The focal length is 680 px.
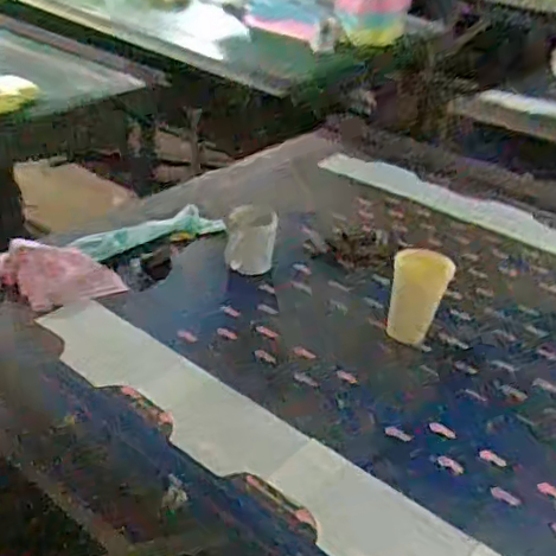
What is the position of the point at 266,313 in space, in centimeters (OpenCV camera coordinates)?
(-2.1, 6.1, 114.6)

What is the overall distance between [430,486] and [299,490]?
182mm

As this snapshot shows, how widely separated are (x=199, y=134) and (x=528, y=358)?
1988mm

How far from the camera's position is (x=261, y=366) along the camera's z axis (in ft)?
3.467

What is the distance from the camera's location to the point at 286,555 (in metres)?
0.739

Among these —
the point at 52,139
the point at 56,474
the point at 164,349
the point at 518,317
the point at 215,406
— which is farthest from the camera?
the point at 52,139

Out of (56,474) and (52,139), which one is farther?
(52,139)

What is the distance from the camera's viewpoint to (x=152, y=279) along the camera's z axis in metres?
1.219

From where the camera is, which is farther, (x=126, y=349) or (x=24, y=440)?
(x=126, y=349)

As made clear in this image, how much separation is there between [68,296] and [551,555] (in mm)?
790

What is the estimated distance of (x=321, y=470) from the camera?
2.778 feet

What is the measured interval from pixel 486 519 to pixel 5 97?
5.397 ft

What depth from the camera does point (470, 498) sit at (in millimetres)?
869

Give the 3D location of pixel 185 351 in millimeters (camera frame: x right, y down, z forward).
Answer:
(-146, 116, 1063)

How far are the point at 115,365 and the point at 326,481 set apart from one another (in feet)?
1.176

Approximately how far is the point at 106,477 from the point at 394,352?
50.2cm

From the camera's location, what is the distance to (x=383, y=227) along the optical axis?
144.0 centimetres

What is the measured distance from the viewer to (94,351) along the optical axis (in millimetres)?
1005

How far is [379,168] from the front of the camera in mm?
1828

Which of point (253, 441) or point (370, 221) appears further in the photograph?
point (370, 221)

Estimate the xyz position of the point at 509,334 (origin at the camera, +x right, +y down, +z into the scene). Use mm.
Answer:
(368, 96, 1150)

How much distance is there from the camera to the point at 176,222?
1340mm

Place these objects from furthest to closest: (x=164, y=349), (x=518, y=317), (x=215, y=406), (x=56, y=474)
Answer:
(x=518, y=317)
(x=164, y=349)
(x=215, y=406)
(x=56, y=474)
